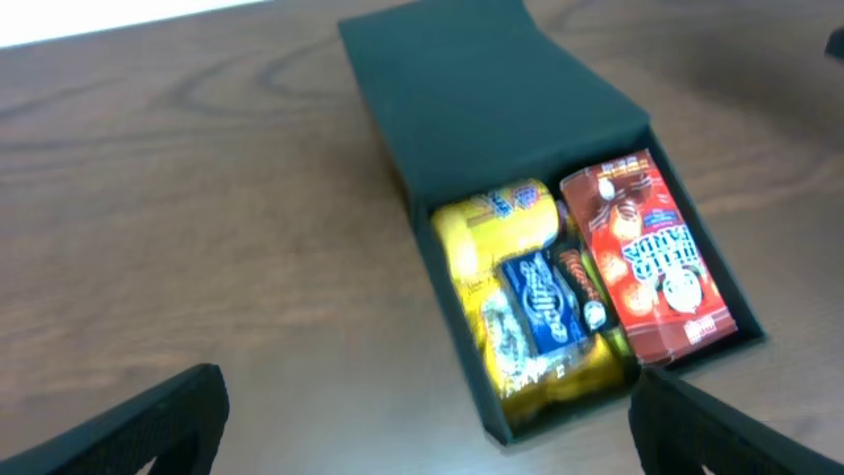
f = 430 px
Q1. Could you estimate how far the blue pack is from the camera?
(A) 0.313 meters
(B) 0.197 meters
A1. (A)

Q2. Tell me how long the blue pack is, end to end.
(A) 0.073 meters
(B) 0.034 meters
A2. (A)

